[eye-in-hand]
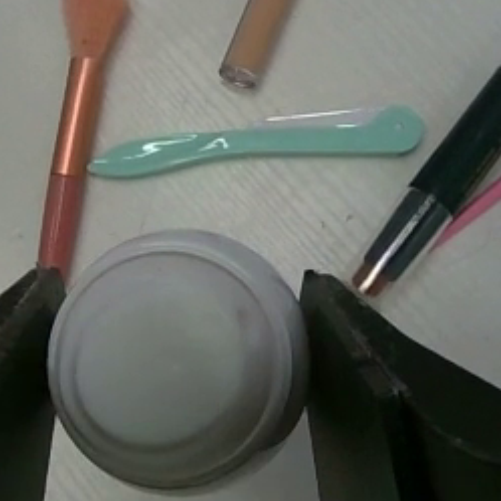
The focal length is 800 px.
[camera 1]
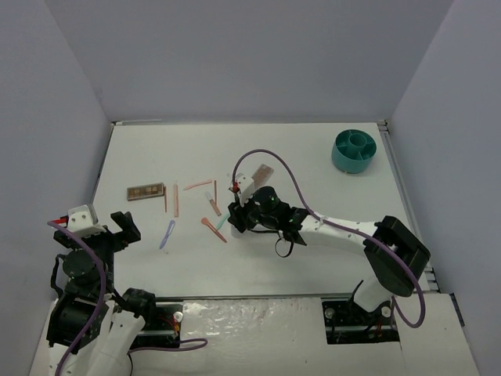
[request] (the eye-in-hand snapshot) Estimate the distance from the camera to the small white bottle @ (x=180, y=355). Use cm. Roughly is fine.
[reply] 11 cm
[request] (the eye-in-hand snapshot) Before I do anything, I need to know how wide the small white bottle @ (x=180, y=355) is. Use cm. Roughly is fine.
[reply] 4 cm
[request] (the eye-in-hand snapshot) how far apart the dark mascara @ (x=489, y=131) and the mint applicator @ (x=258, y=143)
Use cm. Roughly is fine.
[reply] 7 cm
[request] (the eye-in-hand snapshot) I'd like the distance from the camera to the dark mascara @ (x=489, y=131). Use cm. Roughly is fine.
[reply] 24 cm
